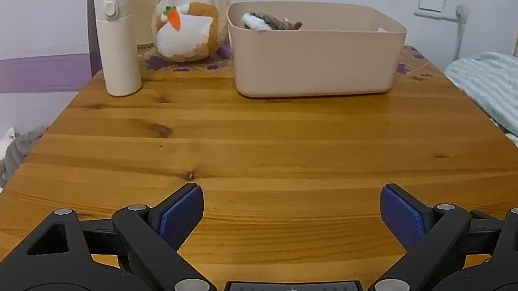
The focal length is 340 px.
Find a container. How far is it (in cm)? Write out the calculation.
Pixel: (316, 65)
Edges: (230, 49), (402, 49)
Span in the image = 402 − 230 = 172 px
Physical span ≈ 27.6 cm
Depth = focal length × physical span / span in the image = 340 × 27.6 / 172 = 54.6 cm
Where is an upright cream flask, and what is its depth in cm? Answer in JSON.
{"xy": [116, 40], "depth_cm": 48.0}
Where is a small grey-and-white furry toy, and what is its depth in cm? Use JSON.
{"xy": [269, 20], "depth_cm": 47.7}
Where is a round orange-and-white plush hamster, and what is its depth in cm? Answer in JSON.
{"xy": [187, 24], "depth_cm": 60.0}
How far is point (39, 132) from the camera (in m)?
0.696
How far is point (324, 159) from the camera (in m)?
0.421
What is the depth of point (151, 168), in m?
0.380
